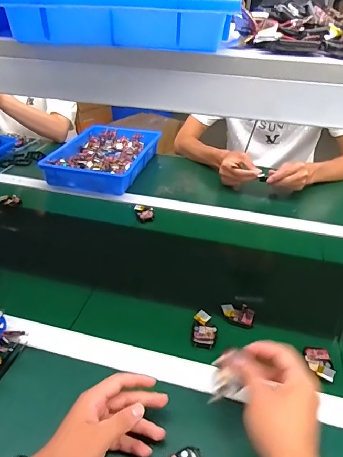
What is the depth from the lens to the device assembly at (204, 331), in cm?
56.7
